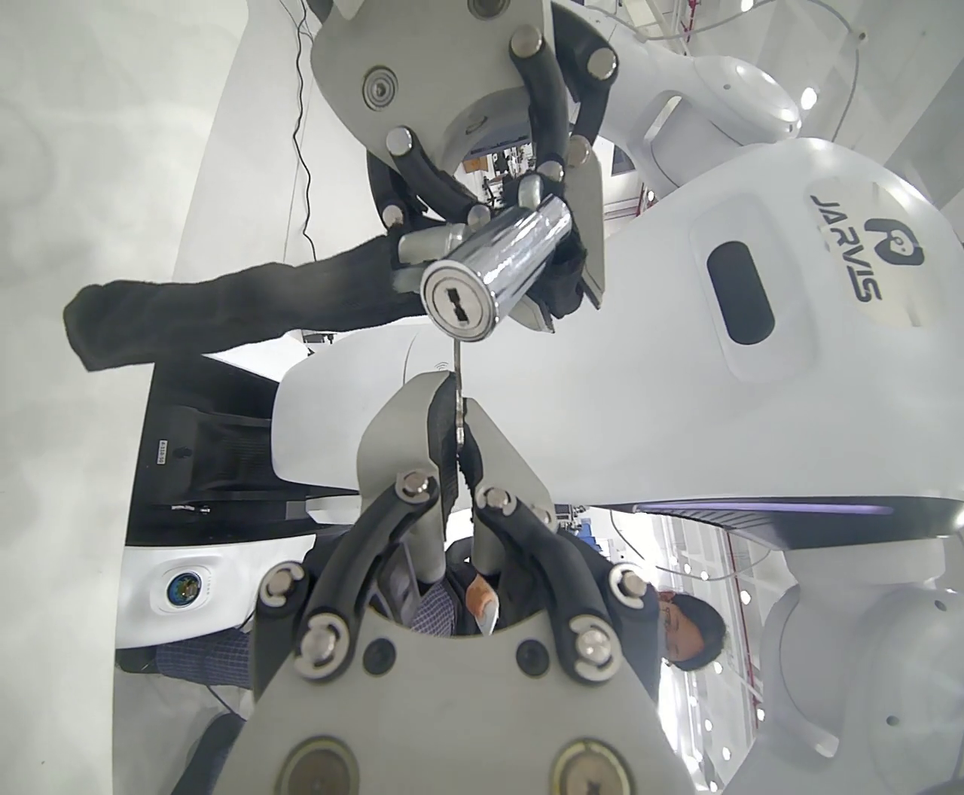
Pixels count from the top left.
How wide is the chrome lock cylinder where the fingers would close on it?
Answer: 0.7 inches
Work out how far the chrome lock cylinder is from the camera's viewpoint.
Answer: 3.0 inches
